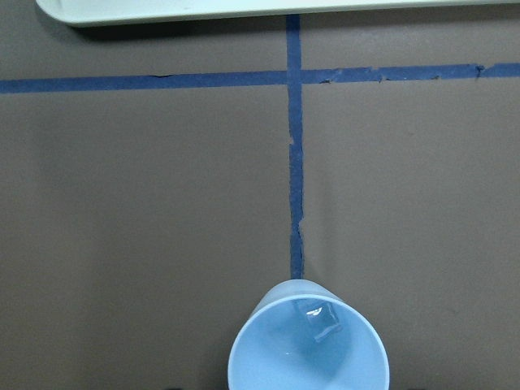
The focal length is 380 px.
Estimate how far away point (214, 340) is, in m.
0.264
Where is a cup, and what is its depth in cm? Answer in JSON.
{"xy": [304, 340], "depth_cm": 25.3}
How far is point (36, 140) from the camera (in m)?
0.271
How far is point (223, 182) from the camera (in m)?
0.265
